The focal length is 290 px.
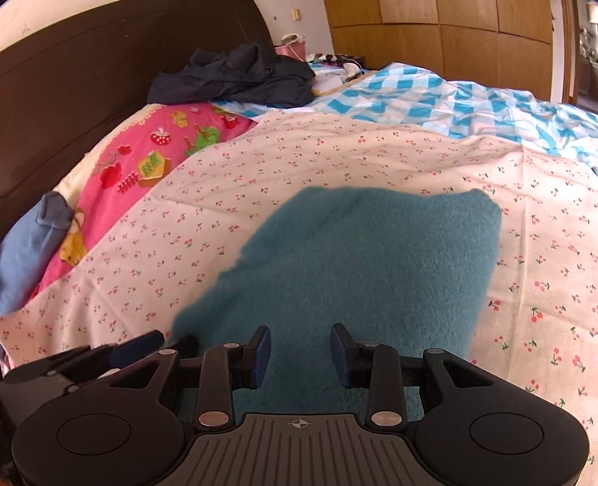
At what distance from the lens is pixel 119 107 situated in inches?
27.98

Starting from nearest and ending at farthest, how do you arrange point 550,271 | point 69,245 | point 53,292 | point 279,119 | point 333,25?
1. point 550,271
2. point 53,292
3. point 69,245
4. point 279,119
5. point 333,25

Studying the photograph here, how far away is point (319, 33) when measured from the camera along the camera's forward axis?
176.9 cm

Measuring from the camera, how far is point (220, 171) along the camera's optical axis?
0.503 meters

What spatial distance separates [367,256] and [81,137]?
0.859 meters

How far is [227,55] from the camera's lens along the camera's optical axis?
791 millimetres

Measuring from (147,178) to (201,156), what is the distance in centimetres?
11.7

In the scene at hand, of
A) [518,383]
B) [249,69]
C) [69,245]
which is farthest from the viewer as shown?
[249,69]

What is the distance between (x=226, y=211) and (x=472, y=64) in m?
2.075

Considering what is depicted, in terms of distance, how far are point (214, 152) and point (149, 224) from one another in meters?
0.208

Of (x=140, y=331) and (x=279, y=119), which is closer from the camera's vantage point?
(x=140, y=331)

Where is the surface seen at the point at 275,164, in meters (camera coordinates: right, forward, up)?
(-0.040, 0.486, 0.133)

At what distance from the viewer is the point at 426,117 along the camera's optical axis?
570mm

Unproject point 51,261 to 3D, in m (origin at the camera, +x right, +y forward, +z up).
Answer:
(-0.411, 0.361, -0.023)

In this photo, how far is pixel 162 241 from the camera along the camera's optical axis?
1.299 feet

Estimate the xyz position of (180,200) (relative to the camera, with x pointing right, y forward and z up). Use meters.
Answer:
(-0.194, 0.455, 0.071)

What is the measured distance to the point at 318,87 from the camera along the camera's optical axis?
0.877m

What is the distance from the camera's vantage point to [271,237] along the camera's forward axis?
25.0 cm

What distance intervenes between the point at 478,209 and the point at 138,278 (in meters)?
0.405

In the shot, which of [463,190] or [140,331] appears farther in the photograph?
[463,190]

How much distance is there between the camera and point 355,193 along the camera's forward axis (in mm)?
272

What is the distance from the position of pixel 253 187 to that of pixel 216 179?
0.093m

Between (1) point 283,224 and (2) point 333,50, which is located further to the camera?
(2) point 333,50
